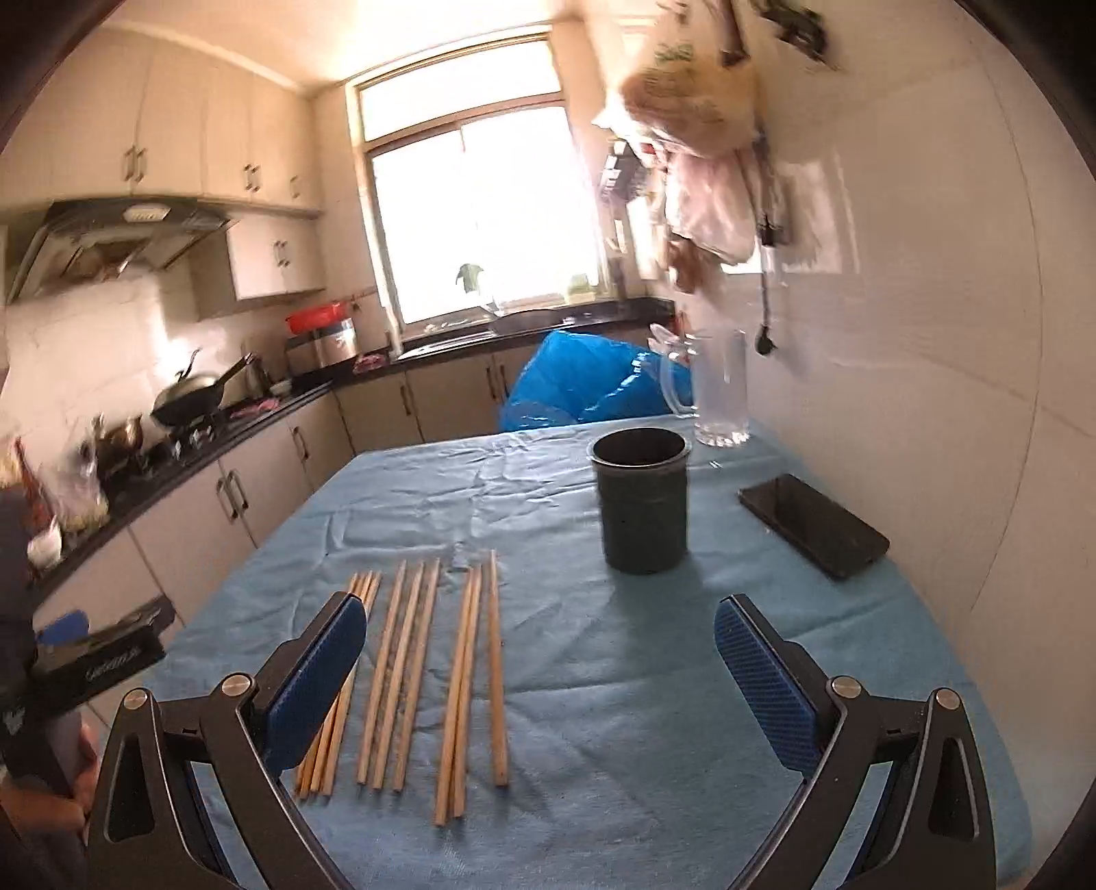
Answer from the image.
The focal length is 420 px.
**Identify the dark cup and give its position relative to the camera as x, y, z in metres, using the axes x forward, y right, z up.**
(0.299, 0.070, -0.020)

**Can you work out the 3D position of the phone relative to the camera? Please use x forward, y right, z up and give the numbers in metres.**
(0.295, 0.254, -0.056)

